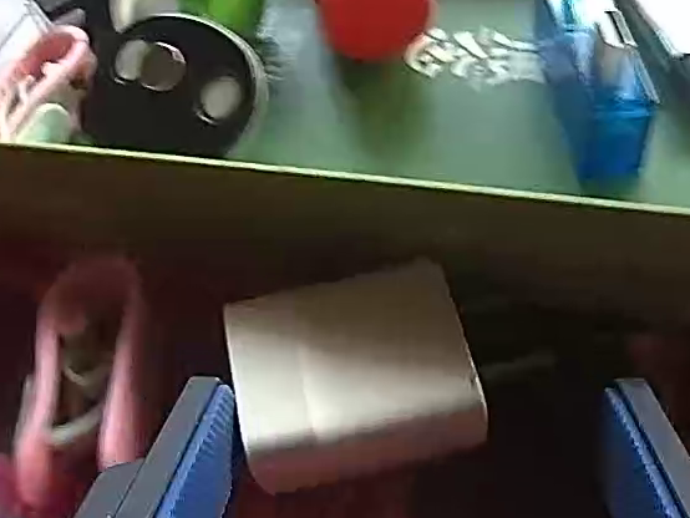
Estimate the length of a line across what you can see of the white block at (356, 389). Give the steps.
Actual size ≈ 3.2 cm
Edges: (333, 283), (375, 472)
Apparent size = √((375 - 333)² + (472 - 283)²) = 194 px
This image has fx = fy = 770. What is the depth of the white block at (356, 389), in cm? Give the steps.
Depth = focal length · actual size / apparent size = 770 · 3.2 / 194 = 12.7 cm
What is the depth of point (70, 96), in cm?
18.0
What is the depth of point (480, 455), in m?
0.131
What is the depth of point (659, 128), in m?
0.174
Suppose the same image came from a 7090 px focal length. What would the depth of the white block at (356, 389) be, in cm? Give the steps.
Depth = focal length · actual size / apparent size = 7090 · 3.2 / 194 = 116.9 cm
